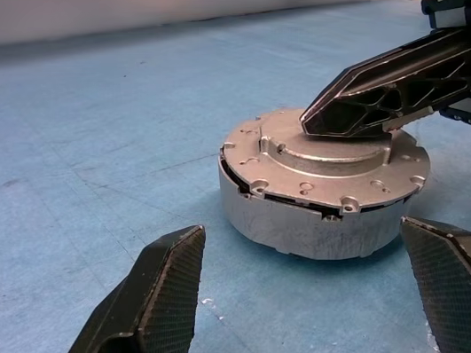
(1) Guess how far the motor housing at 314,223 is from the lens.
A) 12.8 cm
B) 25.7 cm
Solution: A
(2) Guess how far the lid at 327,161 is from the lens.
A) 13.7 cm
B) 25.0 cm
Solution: A
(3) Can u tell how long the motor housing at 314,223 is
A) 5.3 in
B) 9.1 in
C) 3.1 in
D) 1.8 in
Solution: C
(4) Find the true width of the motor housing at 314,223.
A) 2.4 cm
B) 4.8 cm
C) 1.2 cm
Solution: B
